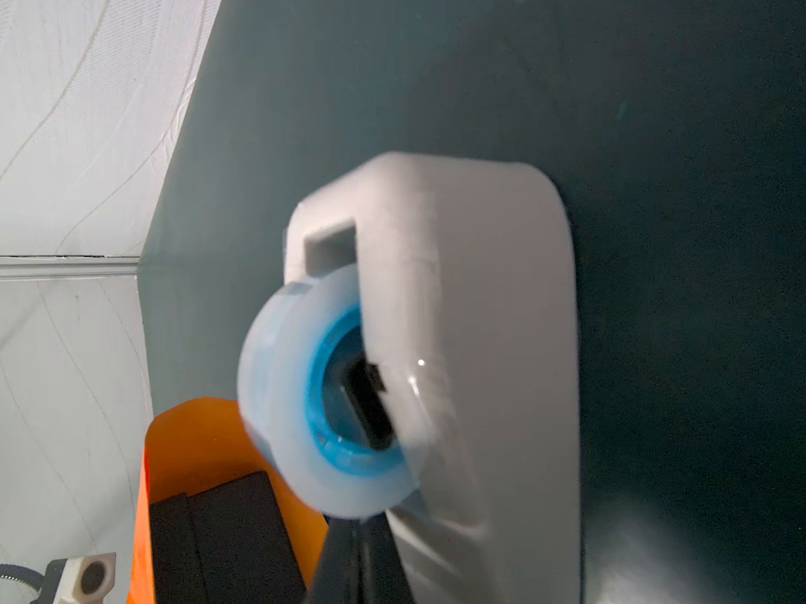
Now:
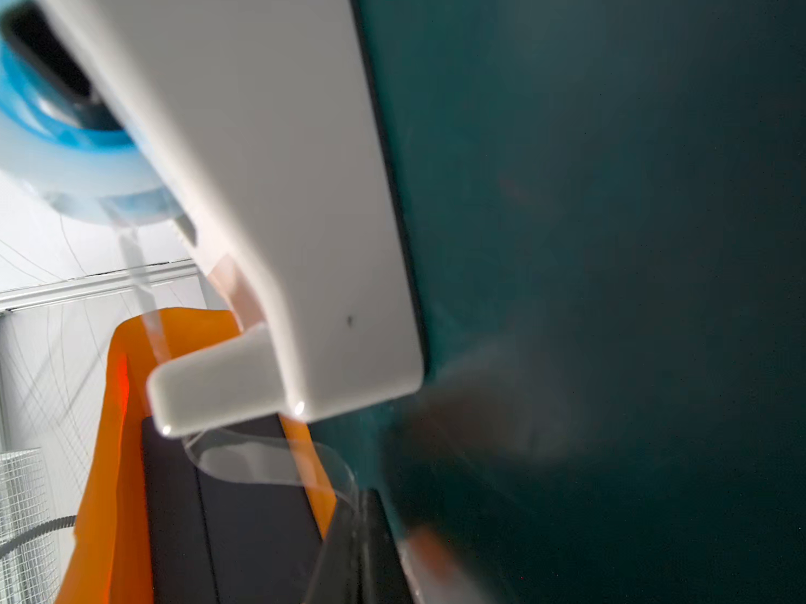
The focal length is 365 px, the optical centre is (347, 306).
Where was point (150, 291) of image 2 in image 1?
[76, 285]
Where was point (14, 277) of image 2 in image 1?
out of view
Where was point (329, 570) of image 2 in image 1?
on the gripper
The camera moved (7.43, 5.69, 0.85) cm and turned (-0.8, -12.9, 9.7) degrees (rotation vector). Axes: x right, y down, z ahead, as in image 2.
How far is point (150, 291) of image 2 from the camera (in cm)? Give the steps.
Match in image 1: (76, 285)
Lens distortion: small
With the camera's turn undone = (76, 285) rotated by (0.8, 12.9, -9.7) degrees = (186, 317)
Parallax in x = 186 - 150 = 36 px
Pixels from centre = 186 - 347 = -161 px
Depth = (focal length * move right - pixels from centre * move ahead) / parallax = (365 * 7.43 - (-161) * 0.85) / 36 = (2711.95 - (-136.85)) / 36 = 2848.8 / 36 = 79.1 cm
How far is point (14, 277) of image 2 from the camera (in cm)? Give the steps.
Match in image 1: out of view, so can't triangulate
Depth: about 64.8 cm
